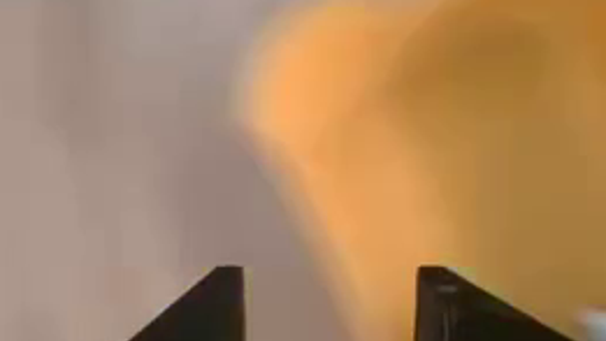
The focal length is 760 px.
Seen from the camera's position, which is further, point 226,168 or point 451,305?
point 226,168

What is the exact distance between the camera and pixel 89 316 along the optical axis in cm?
30.8

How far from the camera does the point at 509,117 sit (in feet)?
1.002

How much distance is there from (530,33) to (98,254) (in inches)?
7.79

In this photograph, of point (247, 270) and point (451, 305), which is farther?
point (247, 270)

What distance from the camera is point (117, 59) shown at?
0.318 meters

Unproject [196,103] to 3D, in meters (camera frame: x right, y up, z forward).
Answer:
(-0.045, 0.028, 0.315)

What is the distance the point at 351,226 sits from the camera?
0.996ft

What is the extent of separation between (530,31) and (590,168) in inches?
2.34

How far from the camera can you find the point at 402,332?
30.0 cm

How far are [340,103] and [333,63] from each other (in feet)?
0.087

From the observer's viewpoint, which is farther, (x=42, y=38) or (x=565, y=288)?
(x=42, y=38)

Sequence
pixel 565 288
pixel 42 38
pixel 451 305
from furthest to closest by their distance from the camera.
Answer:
pixel 42 38, pixel 565 288, pixel 451 305

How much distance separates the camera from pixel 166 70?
1.040ft

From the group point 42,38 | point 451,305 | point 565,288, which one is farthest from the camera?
point 42,38

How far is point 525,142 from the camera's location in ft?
0.998

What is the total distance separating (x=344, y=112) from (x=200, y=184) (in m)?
0.066

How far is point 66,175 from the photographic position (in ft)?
1.031

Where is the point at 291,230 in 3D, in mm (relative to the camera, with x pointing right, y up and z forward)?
(-5, -24, 307)

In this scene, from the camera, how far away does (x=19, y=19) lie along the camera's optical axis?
0.322 meters

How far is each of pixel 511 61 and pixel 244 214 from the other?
0.408 feet

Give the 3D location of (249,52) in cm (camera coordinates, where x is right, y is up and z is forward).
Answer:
(-2.3, 5.0, 31.6)

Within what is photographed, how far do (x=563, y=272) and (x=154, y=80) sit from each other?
18.3 cm
